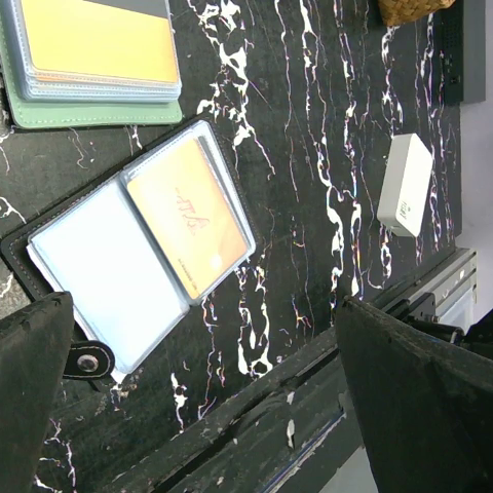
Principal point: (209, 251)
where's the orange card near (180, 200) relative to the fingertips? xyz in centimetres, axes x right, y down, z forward [-1.5, -4.7, 11.3]
